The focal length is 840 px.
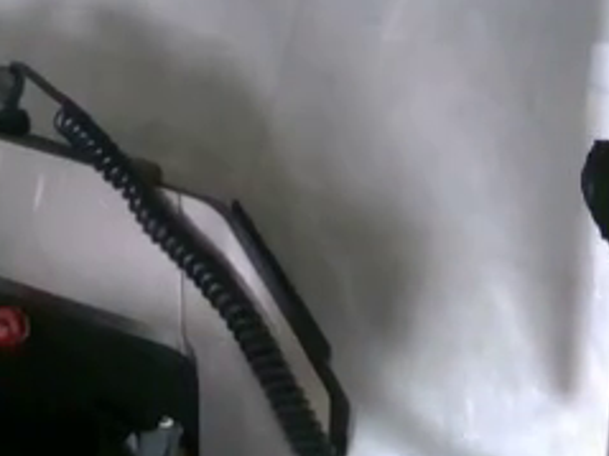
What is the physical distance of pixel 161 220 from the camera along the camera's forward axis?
531 mm

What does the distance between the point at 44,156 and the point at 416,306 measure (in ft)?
1.238

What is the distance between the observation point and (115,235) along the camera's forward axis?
21.56 inches

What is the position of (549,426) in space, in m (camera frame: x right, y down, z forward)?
(0.212, 0.174, 0.778)

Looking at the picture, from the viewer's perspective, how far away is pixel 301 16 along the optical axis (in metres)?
0.781

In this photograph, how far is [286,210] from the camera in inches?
30.94

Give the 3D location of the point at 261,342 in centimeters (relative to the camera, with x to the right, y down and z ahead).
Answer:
(-2.9, 7.1, 53.2)

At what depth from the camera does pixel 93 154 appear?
0.542 metres

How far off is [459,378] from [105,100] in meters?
0.419

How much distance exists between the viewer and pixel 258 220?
787 millimetres

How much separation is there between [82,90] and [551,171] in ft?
1.450

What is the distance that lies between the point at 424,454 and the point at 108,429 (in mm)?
331

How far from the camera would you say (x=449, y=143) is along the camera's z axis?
30.44 inches

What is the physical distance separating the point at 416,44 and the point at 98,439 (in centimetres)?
44.5

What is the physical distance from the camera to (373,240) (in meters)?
0.780

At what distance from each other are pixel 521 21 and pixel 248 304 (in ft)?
1.311

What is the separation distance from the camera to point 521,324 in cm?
77.4

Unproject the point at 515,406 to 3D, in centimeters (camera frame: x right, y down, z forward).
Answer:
(18.4, 15.7, 77.8)
